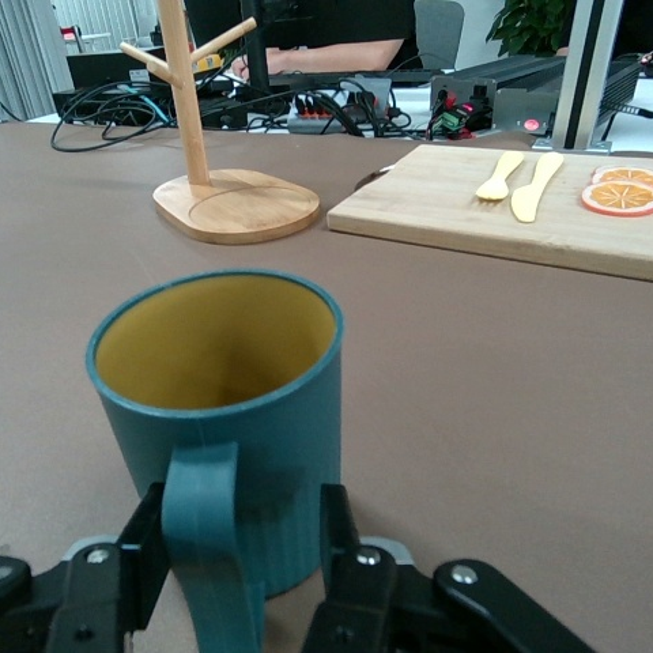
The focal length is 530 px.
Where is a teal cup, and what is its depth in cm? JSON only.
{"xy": [215, 367], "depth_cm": 20.8}
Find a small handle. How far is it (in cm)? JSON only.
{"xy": [225, 601], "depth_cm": 13.9}
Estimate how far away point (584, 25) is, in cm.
52.7
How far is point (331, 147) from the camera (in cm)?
72.5
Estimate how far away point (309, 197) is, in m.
0.525
